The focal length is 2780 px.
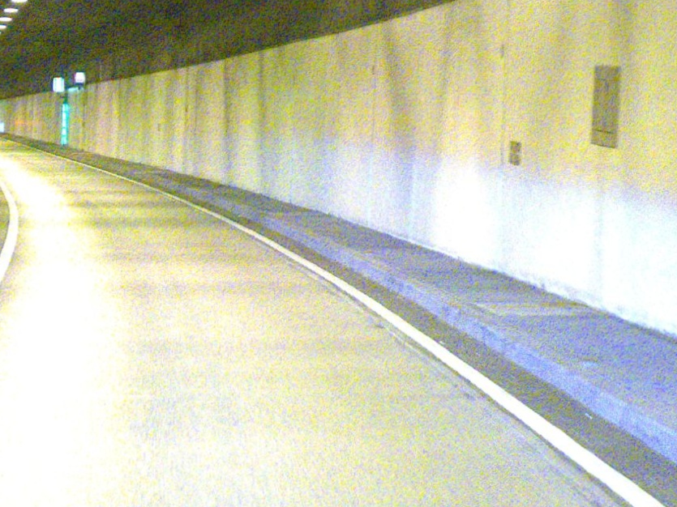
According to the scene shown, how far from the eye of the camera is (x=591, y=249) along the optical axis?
21471 mm

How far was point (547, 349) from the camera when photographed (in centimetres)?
1734

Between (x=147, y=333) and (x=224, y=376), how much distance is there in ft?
9.81

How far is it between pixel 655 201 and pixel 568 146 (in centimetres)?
386

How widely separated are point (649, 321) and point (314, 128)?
2676cm

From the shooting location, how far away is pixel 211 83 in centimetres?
6770

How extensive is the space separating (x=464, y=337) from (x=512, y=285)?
4.50m

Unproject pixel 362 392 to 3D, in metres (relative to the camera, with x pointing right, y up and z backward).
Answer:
(0.13, -0.77, -15.66)

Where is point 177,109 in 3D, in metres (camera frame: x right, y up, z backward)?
(-4.52, 4.03, -78.05)

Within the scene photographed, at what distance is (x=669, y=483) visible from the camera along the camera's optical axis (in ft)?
39.1

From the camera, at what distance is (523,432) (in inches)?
541

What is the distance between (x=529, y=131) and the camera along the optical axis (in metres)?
25.1

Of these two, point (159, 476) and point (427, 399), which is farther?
point (427, 399)

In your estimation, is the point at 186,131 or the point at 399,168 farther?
the point at 186,131

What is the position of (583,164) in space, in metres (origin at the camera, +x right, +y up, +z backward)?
(1.94, 0.71, -22.11)

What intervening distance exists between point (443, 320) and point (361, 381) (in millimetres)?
5238

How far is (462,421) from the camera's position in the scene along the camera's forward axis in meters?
14.2

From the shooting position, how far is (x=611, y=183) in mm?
20717

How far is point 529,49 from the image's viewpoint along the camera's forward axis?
25185mm

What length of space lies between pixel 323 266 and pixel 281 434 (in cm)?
1533

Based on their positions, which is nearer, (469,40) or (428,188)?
(469,40)

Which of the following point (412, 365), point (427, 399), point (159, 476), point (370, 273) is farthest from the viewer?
point (370, 273)

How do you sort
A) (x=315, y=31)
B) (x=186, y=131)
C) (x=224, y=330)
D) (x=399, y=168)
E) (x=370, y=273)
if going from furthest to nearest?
(x=186, y=131)
(x=315, y=31)
(x=399, y=168)
(x=370, y=273)
(x=224, y=330)
